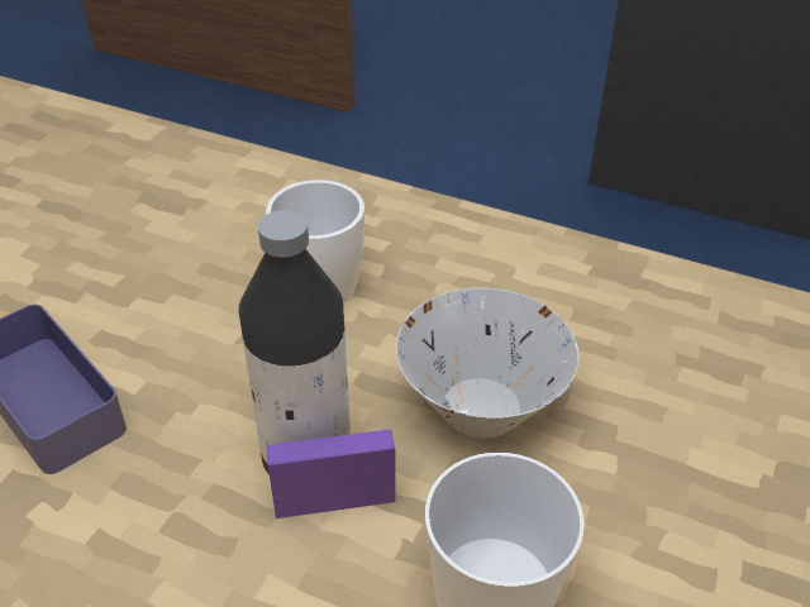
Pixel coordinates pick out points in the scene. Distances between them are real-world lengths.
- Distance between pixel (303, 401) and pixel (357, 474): 0.069 metres
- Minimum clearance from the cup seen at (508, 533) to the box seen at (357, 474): 0.051 metres
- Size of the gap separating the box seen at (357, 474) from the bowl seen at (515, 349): 0.034 metres
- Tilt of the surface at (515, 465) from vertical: 5 deg
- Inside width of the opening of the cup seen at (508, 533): 0.091 metres
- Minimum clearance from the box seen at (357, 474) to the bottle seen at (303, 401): 0.005 metres
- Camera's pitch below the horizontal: 43 deg
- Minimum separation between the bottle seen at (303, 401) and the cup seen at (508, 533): 0.096 metres
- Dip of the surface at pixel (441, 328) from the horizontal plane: 61 deg
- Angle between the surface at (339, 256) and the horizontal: 88 deg
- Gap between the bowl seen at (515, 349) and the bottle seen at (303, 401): 0.041 metres
